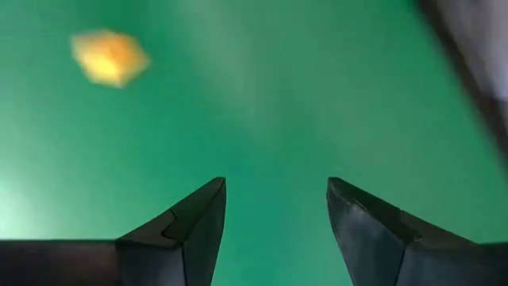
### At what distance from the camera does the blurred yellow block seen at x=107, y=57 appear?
around 229 millimeters

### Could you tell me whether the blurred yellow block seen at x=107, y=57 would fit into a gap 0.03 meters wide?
no

